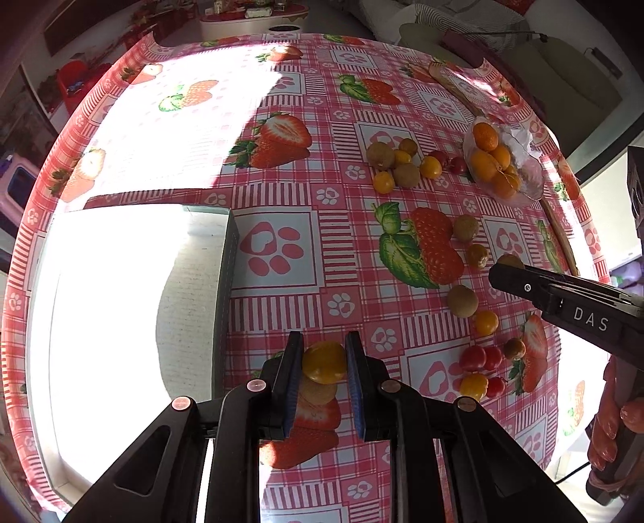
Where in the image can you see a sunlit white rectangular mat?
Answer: [120, 281]
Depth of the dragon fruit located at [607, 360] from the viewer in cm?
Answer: not in this picture
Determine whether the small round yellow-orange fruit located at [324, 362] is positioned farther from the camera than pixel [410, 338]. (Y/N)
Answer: N
